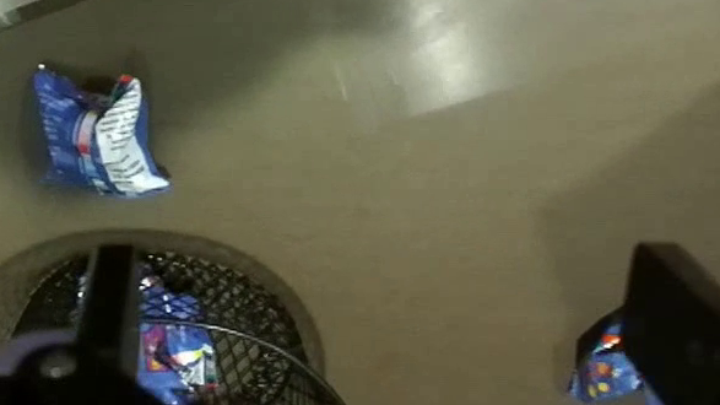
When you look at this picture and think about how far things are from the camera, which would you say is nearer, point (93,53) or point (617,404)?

point (93,53)

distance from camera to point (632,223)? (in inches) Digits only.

18.9

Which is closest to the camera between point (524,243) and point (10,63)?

point (10,63)

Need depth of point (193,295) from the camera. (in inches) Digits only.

18.4

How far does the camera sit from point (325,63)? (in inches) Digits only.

16.7

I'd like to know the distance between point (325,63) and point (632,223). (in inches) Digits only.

7.0

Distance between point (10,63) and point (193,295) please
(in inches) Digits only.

6.0

